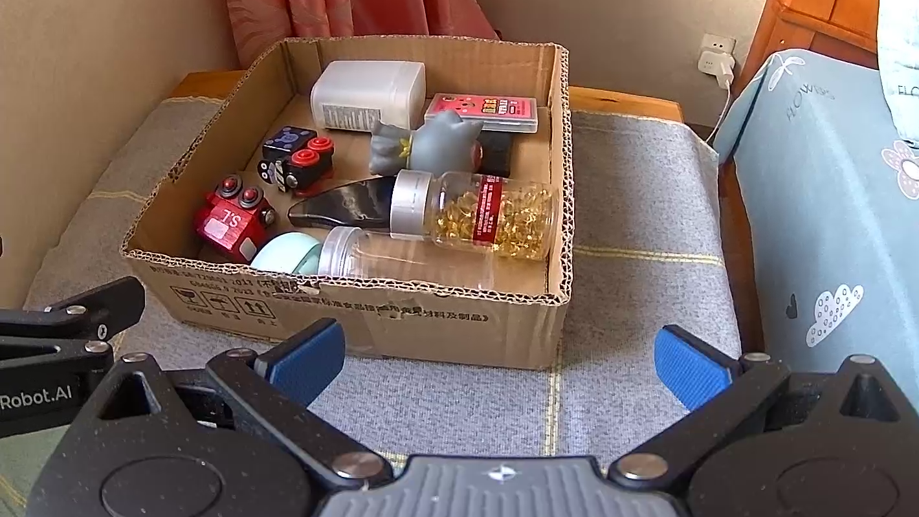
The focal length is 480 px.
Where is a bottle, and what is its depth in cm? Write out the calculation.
Pixel: (482, 216)
Edges: (469, 248), (479, 174)
Span in the image = sqrt((479 - 469)^2 + (248 - 174)^2) = 75 px
Real span: about 4.3 cm
Distance = focal length * real span / span in the image = 480 * 4.3 / 75 = 27.5 cm
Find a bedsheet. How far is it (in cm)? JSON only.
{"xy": [873, 256], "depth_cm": 49.2}
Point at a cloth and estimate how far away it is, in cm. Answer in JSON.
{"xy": [647, 223], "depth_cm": 34.7}
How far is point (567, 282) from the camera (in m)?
0.217
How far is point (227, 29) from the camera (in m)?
0.548
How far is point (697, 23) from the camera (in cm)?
102.4
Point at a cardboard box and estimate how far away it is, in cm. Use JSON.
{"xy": [452, 321], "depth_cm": 22.3}
